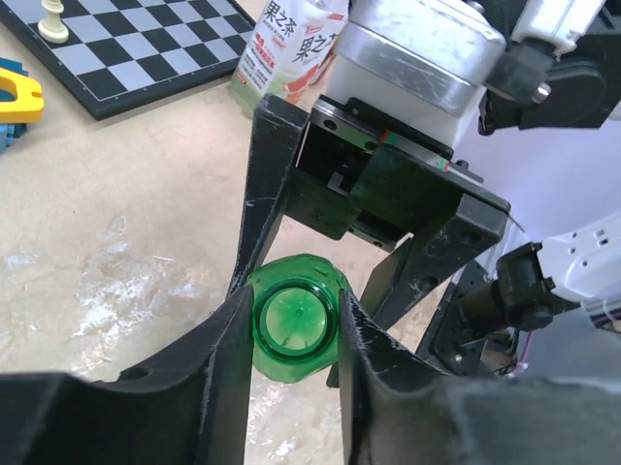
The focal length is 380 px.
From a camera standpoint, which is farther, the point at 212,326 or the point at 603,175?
the point at 603,175

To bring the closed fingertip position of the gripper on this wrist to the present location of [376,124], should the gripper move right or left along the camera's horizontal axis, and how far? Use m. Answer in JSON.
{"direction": "right", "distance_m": 0.034}

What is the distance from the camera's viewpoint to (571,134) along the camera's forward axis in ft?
1.99

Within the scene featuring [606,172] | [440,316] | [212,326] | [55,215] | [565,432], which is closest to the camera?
[565,432]

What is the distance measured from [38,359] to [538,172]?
0.74m

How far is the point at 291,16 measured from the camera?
15.57 inches

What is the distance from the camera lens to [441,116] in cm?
14.7

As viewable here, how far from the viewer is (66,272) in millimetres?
314

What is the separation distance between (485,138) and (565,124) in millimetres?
514

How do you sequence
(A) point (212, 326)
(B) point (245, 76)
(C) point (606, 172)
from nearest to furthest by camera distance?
(A) point (212, 326) < (B) point (245, 76) < (C) point (606, 172)

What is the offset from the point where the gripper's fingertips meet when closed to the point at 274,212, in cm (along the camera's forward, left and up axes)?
(2.8, 1.2, 3.5)

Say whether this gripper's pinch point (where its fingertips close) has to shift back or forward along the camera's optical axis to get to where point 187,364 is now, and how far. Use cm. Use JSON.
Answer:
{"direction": "back", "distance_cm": 7.0}

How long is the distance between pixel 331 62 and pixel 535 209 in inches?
18.10

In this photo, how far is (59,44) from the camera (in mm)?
387

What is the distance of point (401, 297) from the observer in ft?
0.58

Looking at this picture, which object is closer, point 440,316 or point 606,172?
point 440,316

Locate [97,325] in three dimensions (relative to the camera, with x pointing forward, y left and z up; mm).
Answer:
(308, 180, -74)

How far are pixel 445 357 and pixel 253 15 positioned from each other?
60.0 centimetres

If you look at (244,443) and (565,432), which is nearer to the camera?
(565,432)

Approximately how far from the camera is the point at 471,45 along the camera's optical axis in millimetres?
98

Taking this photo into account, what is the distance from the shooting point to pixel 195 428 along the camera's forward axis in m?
0.07

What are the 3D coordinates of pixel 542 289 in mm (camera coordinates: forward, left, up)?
(407, -246, -58)

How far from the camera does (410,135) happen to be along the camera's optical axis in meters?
0.16

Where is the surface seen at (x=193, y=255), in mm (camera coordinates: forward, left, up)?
(378, 123, -20)

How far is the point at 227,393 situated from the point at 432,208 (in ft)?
0.39

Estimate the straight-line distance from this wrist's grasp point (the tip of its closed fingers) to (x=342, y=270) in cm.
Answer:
32.0
